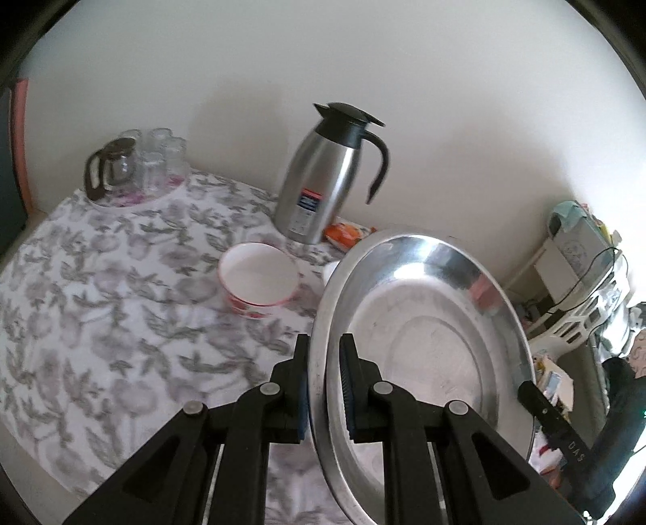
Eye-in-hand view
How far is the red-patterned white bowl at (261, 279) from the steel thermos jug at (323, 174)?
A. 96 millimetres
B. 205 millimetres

B. 205 millimetres

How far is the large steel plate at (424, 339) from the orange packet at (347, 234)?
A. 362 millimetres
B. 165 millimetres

A. 362 millimetres

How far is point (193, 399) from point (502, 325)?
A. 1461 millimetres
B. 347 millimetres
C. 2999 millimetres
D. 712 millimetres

B. 347 millimetres

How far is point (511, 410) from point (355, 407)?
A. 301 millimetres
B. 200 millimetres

B. 200 millimetres

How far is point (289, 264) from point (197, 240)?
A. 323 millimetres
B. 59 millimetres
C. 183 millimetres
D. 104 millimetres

C. 183 millimetres

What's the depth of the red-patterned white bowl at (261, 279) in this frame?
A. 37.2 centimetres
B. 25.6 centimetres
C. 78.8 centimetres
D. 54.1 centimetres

A. 37.2 centimetres

